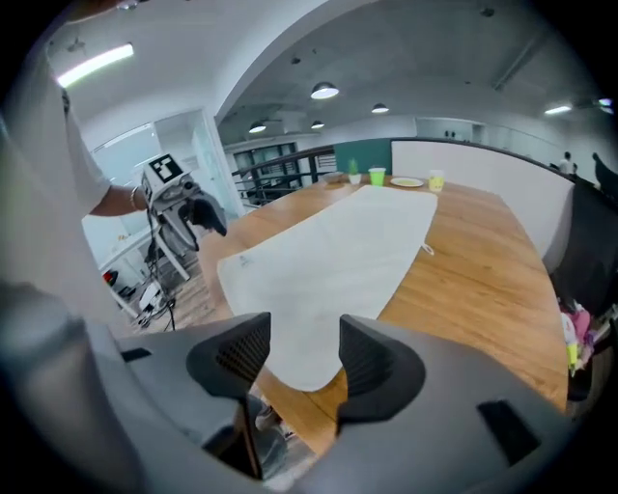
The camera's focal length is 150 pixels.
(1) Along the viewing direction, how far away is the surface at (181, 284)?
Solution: Approx. 1411 millimeters.
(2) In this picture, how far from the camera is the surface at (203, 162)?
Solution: Approx. 2913 millimeters.
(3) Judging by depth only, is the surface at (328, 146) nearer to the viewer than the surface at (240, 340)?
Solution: No.
